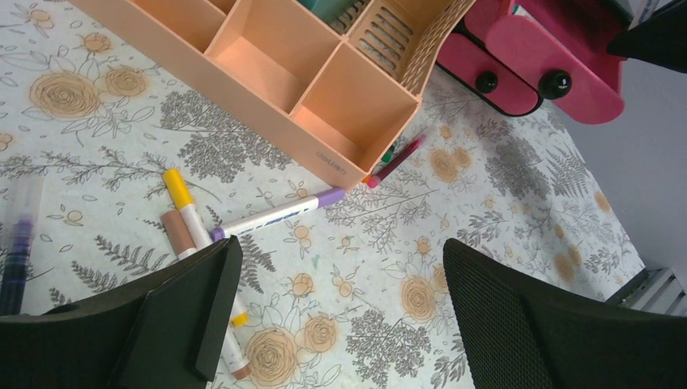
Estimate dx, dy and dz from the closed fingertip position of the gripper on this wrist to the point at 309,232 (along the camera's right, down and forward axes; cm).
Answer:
(-2.8, 1.1, 14.9)

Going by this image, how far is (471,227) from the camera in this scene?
40.3 cm

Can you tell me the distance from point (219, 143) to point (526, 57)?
12.57 inches

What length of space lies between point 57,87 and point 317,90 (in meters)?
0.197

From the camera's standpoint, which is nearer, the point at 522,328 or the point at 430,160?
the point at 522,328

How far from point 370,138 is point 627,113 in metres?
0.555

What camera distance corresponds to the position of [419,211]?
1.219 feet

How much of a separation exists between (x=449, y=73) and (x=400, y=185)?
0.787 ft

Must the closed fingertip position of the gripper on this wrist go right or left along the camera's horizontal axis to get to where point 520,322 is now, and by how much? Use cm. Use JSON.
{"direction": "right", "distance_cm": 4.4}

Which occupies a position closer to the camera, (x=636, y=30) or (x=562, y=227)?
(x=636, y=30)

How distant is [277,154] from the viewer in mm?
314

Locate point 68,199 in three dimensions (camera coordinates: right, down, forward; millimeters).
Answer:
(-179, 1, 223)

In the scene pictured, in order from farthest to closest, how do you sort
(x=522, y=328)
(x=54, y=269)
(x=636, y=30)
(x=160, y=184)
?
(x=636, y=30) → (x=160, y=184) → (x=54, y=269) → (x=522, y=328)

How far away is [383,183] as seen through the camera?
1.187ft

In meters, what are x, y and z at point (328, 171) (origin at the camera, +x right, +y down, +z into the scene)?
(-0.015, -0.024, 0.313)

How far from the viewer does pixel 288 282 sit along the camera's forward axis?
27.2 centimetres

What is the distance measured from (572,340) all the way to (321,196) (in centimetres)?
25.3

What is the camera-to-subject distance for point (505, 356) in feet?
0.297

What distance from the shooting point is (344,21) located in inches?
17.03

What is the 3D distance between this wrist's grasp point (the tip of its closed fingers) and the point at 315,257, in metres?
0.147

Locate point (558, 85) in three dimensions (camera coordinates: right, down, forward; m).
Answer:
(0.219, -0.116, 0.354)

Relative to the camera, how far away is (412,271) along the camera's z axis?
1.099 ft

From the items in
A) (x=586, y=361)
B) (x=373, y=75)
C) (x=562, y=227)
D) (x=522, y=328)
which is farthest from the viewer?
(x=562, y=227)

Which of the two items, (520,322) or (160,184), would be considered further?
(160,184)

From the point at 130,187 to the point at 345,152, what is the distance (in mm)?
190

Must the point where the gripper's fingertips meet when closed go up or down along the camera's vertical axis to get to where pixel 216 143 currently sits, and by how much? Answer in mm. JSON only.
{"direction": "up", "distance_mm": 64}

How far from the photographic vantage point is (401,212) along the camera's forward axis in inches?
14.12
